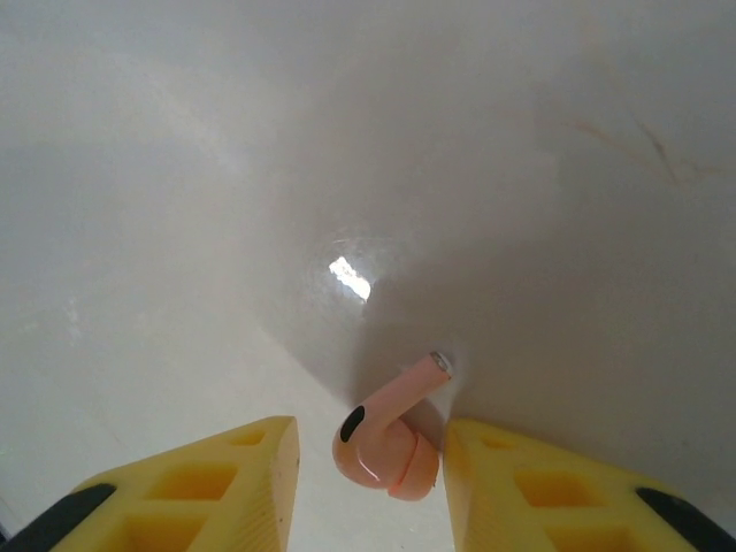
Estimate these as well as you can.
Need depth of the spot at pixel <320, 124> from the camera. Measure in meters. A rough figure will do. It's roughly 0.08 m from the lens.
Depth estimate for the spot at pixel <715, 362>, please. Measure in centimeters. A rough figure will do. The camera is 7 cm from the spot at pixel <715, 362>.
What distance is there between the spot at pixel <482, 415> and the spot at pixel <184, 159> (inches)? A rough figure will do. Straight line: 3 in.
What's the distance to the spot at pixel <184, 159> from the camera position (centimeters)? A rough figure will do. Somewhere near 10 cm.
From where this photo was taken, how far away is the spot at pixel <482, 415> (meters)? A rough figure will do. The depth is 0.09 m.
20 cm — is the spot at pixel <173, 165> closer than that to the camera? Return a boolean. True
